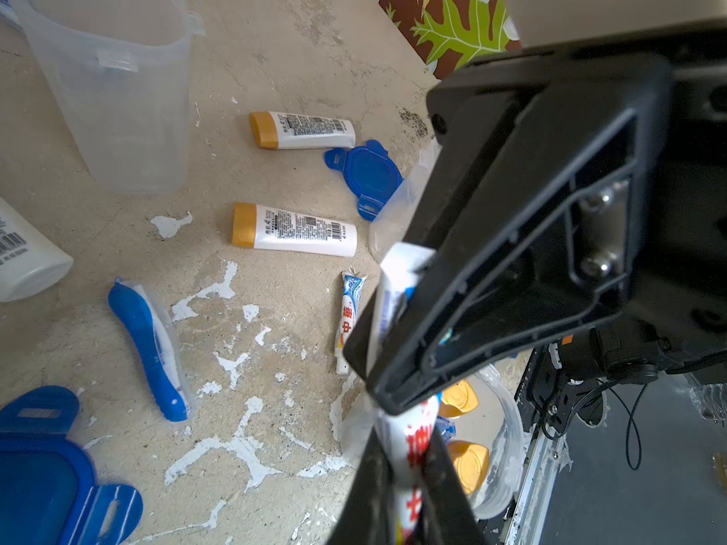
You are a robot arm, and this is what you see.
**Given the lid at 374,178 and the toothpaste tube at 137,309, return the one farther from the camera.**
The lid

**how long is the toothpaste tube at 137,309 actually, not in the image**
101 mm

